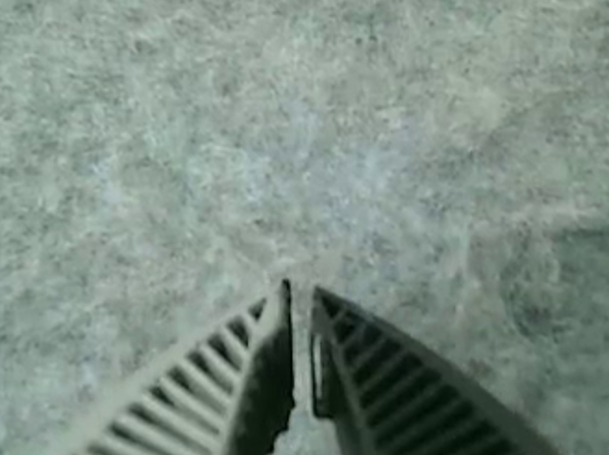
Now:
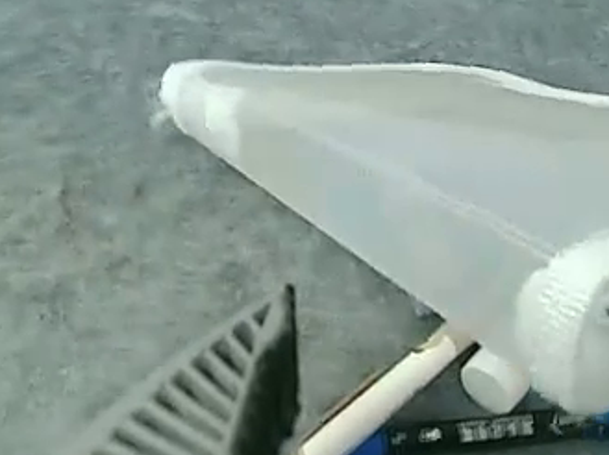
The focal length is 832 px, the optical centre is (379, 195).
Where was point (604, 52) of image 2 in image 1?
out of view
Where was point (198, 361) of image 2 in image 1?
on the gripper
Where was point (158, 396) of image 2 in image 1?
on the gripper
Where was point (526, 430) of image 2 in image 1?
out of view
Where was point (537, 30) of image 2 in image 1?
out of view
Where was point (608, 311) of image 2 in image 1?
out of view
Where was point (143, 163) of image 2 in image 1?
out of view
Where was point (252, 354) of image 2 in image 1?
on the gripper
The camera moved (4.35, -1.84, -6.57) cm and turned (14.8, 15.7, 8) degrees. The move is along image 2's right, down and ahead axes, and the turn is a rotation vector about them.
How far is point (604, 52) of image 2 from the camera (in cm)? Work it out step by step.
Match in image 1: out of view, so can't triangulate
Estimated depth ≈ 36.4 cm
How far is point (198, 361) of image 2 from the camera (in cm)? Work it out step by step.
Match in image 1: it moves with the camera, so can't triangulate
Estimated depth ≈ 11.0 cm
